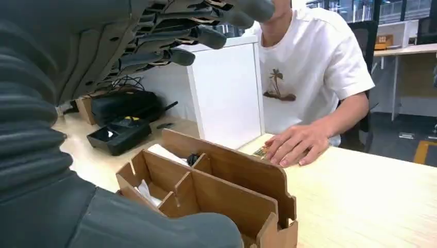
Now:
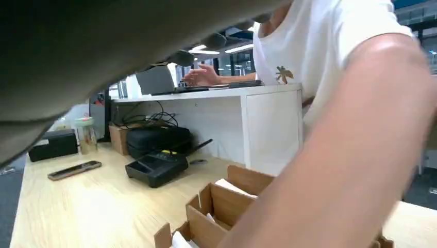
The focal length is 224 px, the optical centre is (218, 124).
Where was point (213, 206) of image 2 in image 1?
[149, 171]
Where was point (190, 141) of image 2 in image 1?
[156, 105]
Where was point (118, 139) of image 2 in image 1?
[83, 108]
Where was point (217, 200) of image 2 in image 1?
[150, 166]
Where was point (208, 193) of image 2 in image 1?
[142, 159]
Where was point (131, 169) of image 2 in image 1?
[92, 138]
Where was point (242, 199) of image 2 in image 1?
[170, 163]
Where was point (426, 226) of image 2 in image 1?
[366, 172]
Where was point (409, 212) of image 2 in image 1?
[355, 160]
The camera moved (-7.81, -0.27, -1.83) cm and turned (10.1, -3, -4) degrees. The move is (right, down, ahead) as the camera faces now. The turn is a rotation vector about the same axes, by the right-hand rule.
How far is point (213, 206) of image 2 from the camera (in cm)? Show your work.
Match in image 1: (149, 171)
Lens distortion: small
Corrected for the turn = (149, 171) rotated by (-10.1, 3, 4) degrees = (154, 208)
Parallax in x = 154 - 213 = -59 px
Pixels from centre = 154 - 218 = -64 px
Depth = (focal length × move right - pixels from centre × move ahead) / parallax = (224 × (-7.81) - (-64) × (-1.83)) / (-59) = (-1749.44 - 117.12) / (-59) = -1866.56 / (-59) = 31.6 cm
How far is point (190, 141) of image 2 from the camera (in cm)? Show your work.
Match in image 1: (156, 105)
Lens distortion: small
Corrected for the turn = (156, 105) rotated by (-10.1, 3, 4) degrees = (169, 141)
Parallax in x = 169 - 190 = -21 px
Pixels from centre = 169 - 218 = -49 px
Depth = (focal length × move right - pixels from centre × move ahead) / parallax = (224 × (-7.81) - (-49) × (-1.83)) / (-21) = (-1749.44 - 89.67) / (-21) = -1839.11 / (-21) = 87.6 cm
